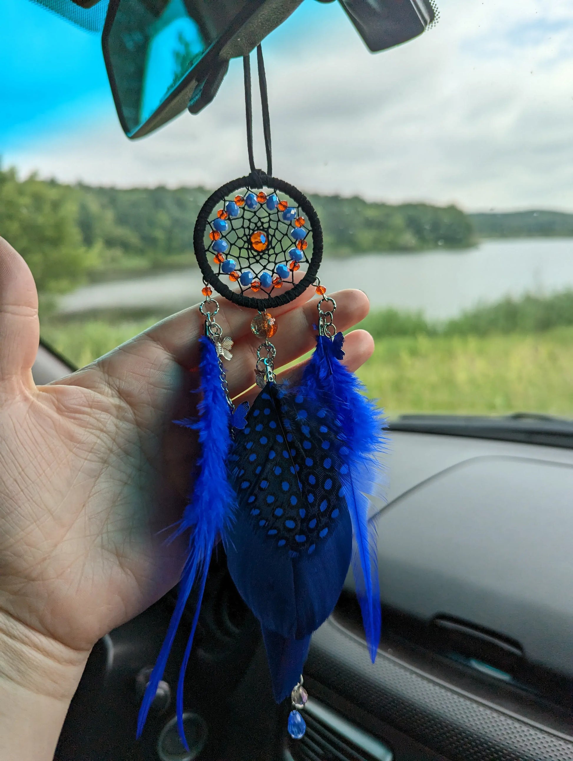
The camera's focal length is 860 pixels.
Would the dream catcher go between two walls 1 in apart? Reply YES or NO.
=> NO
Looking at the picture, what's the actual width of the black hoop?
=> Close to 2.0 in.
What is the real-world size of the blue feather at [201, 510] at its longest?
=> I'd put the blue feather at [201, 510] at 5.8 in.
what is distance of the blue feather at [201, 510] to the camera
=> That's 12.4 in.
